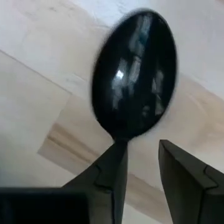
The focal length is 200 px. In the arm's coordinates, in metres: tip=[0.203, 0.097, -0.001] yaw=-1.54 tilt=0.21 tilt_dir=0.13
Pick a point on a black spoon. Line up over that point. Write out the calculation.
Black spoon: at (134, 73)
Going straight down, the gripper lands at: (142, 140)
Gap right in the image ~ -0.006 m
Gap up in the image ~ 0.038 m
Image right, in the arm's axes = (cos(yaw), sin(yaw)) = (cos(-1.54), sin(-1.54)) = (0.031, -1.000)
Image up, in the arm's axes = (-sin(yaw), cos(yaw)) = (1.000, 0.031)
Move = gap right * image right + gap up * image up = -0.006 * (0.031, -1.000) + 0.038 * (1.000, 0.031) = (0.038, 0.007) m
Target = tip + move = (0.203, 0.097) + (0.038, 0.007) = (0.241, 0.104) m
Distance to move = sqrt(0.038**2 + 0.007**2) = 0.039 m
Lined up before the move (within 0.02 m)? 0.039 >= 0.02, so no
